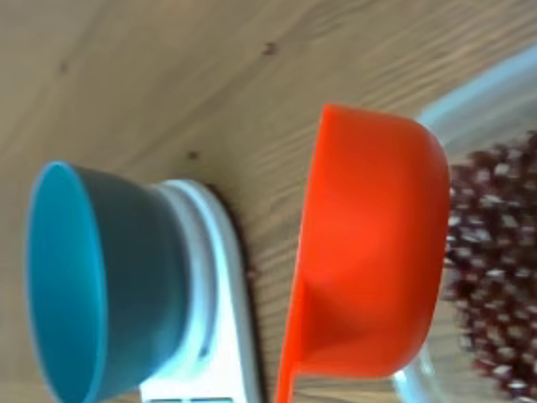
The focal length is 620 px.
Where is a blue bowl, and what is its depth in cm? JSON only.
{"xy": [104, 243], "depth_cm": 34.8}
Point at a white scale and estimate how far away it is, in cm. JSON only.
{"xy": [201, 394], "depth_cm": 42.7}
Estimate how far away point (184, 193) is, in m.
0.42
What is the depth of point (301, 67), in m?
0.36
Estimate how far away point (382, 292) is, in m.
0.12
